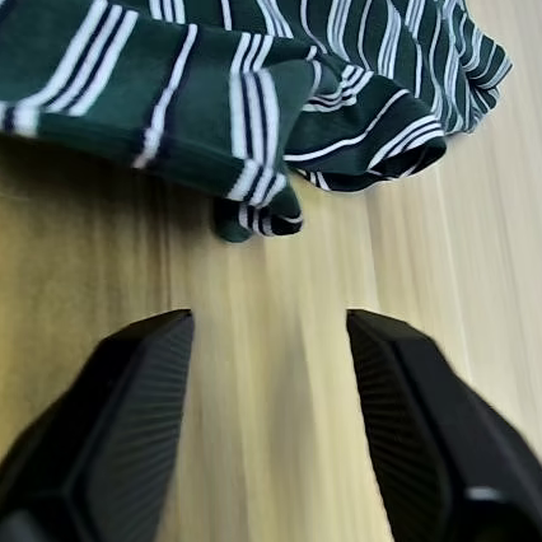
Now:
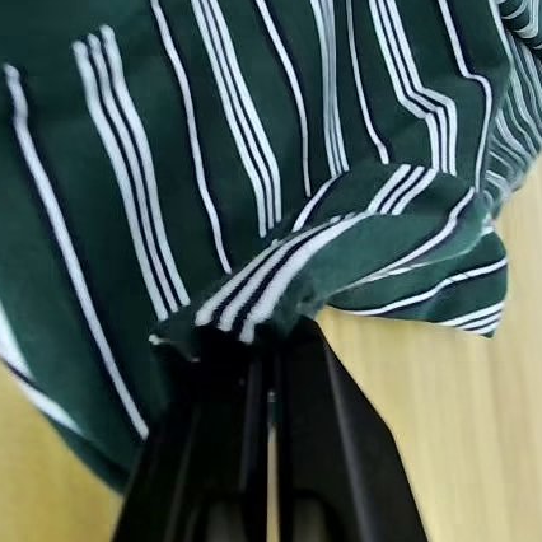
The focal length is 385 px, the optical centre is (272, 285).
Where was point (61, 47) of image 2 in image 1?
out of view
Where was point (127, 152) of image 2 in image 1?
out of view
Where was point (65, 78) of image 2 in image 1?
out of view
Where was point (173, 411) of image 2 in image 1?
on the gripper
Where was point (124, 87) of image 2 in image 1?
out of view
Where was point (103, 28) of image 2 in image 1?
out of view
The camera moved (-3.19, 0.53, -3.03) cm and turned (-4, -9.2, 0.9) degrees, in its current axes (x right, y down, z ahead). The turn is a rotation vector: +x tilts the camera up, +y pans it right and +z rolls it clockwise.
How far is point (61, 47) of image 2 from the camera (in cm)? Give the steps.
In image 1: out of view, so can't triangulate
Estimated depth ≈ 10.1 cm
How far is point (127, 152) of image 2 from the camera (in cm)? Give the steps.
In image 1: out of view, so can't triangulate
Estimated depth ≈ 11.2 cm
